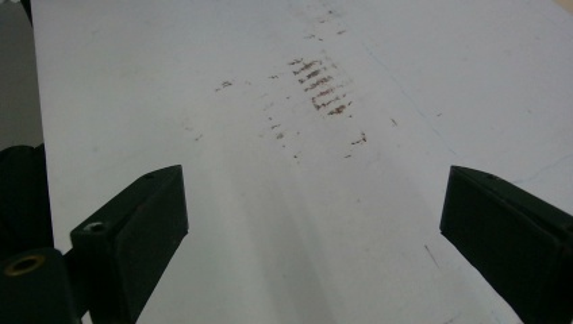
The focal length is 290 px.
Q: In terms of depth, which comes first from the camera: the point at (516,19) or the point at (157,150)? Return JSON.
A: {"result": "point at (157,150)"}
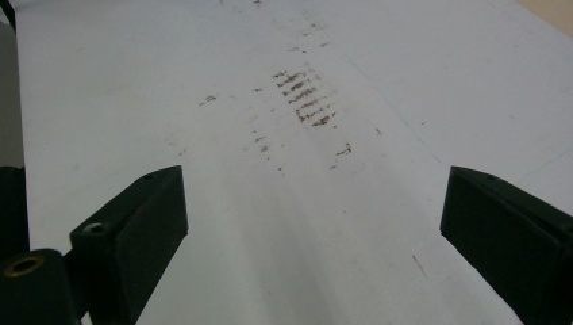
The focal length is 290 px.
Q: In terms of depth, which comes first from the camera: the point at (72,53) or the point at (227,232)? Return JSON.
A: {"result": "point at (227,232)"}
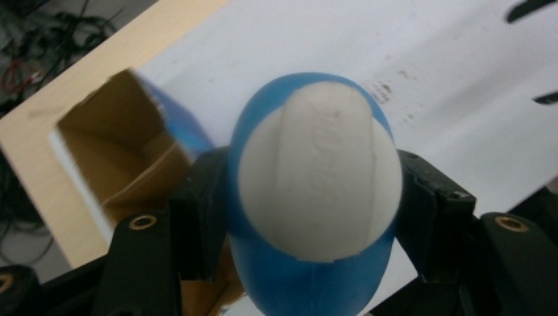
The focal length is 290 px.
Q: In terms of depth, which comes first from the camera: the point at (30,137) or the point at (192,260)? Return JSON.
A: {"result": "point at (192,260)"}
